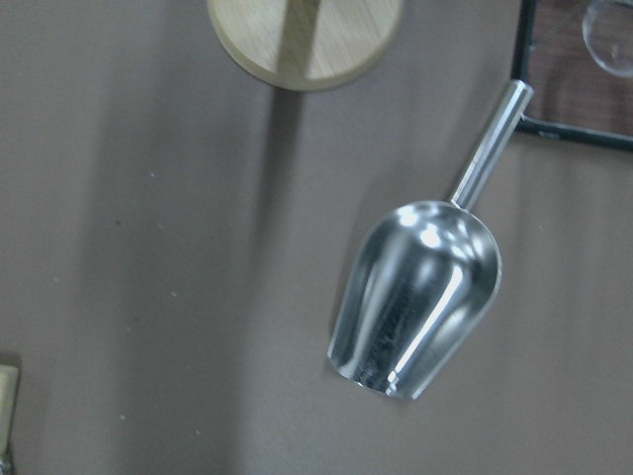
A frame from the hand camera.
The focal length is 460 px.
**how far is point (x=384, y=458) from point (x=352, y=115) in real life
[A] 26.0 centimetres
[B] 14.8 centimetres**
[A] 26.0 centimetres

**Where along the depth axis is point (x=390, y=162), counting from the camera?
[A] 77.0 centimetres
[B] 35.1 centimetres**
[B] 35.1 centimetres

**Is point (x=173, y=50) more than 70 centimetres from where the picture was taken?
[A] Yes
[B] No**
[B] No

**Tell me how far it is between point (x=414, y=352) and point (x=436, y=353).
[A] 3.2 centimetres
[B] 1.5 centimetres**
[B] 1.5 centimetres

